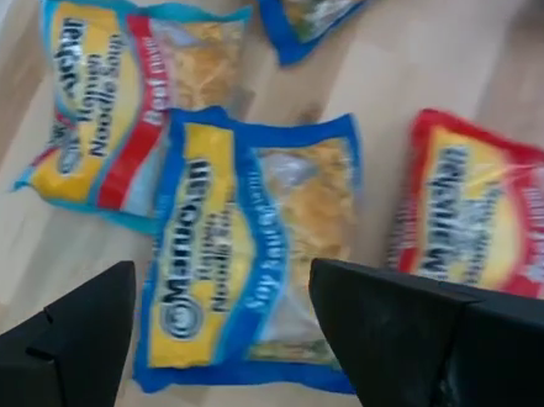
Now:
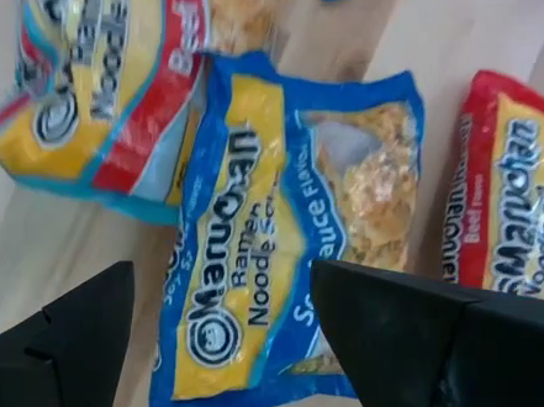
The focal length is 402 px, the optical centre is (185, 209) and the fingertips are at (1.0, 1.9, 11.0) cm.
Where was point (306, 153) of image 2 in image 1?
[257, 178]
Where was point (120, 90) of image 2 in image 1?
[110, 138]
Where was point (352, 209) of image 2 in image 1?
[295, 220]
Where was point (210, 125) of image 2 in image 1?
[171, 158]
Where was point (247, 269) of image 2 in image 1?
[209, 266]
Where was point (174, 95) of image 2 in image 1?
[148, 139]
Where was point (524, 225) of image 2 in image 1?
[450, 231]
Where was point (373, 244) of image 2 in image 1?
[315, 248]
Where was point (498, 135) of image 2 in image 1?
[431, 159]
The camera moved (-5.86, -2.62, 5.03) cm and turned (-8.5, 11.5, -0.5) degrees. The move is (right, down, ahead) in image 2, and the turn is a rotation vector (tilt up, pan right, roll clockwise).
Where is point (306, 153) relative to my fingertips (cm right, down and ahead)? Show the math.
Same point in image 1: (257, 178)
Lens distortion: small
Without the rotation = (257, 178) rotated by (8.5, -11.5, 0.5) degrees = (177, 118)
Parallax in x = 177 − 306 = -129 px
Pixels from centre = 177 − 185 = -8 px
Depth = (focal length × move right − pixels from centre × move ahead) ÷ parallax = (402 × (-5.86) − (-8) × 5.03) ÷ (-129) = (-2355.72 − (-40.24)) ÷ (-129) = -2315.48 ÷ (-129) = 17.9 cm
Right of the camera = (x − centre x) × depth ÷ focal length = (306 − 185) × 17.9 ÷ 402 = 5.4 cm
Down from the camera = (y − centre y) × depth ÷ focal length = (153 − 209) × 17.9 ÷ 402 = -2.5 cm
From the fingertips = (right, down, depth) − fingertips = (5.4, -2.5, 17.9) − (1.0, 1.9, 11.0) = (4.4, -4.4, 6.9) cm
Would closing now pinch that exact spot? no
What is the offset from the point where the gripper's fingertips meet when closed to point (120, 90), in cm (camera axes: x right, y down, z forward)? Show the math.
Same point in image 1: (110, 138)
Lens distortion: small
Without the rotation = (110, 138) rotated by (8.5, -11.5, 0.5) degrees = (18, 66)
Parallax in x = 18 − 120 = -102 px
Pixels from centre = 18 − 185 = -167 px
Depth = (focal length × move right − pixels from centre × move ahead) ÷ parallax = (402 × (-5.86) − (-167) × 5.03) ÷ (-102) = (-2355.72 − (-840.01)) ÷ (-102) = -1515.71 ÷ (-102) = 14.9 cm
Right of the camera = (x − centre x) × depth ÷ focal length = (120 − 185) × 14.9 ÷ 402 = -2.4 cm
Down from the camera = (y − centre y) × depth ÷ focal length = (90 − 209) × 14.9 ÷ 402 = -4.4 cm
From the fingertips = (right, down, depth) − fingertips = (-2.4, -4.4, 14.9) − (1.0, 1.9, 11.0) = (-3.4, -6.3, 3.9) cm
Would closing now pinch that exact spot? no
